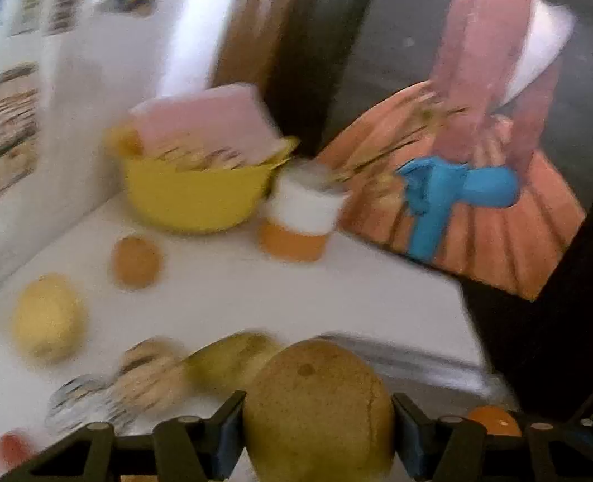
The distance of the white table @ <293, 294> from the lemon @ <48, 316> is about 9.7 in.
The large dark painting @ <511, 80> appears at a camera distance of 26.4 in.
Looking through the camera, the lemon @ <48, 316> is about 9.0 in away.
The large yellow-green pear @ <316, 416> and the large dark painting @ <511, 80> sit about 30.7 in from each other.
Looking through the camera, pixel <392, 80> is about 27.9 in away.
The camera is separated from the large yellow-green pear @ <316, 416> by 4.2 in.
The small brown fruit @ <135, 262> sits 13.4 in from the camera.
